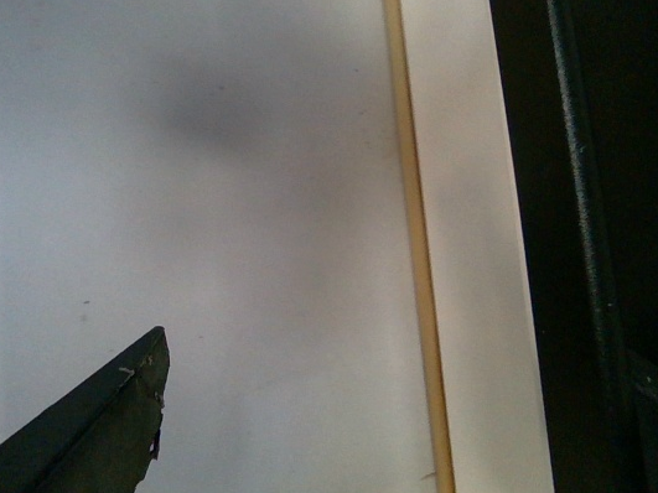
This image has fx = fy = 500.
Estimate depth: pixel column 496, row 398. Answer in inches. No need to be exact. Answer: 8
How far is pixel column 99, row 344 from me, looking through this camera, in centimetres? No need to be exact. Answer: 19
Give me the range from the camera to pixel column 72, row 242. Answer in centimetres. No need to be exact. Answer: 19
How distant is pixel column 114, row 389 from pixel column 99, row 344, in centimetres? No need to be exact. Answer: 12
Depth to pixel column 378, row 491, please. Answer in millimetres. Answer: 236
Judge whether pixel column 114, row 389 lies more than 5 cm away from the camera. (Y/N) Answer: Y
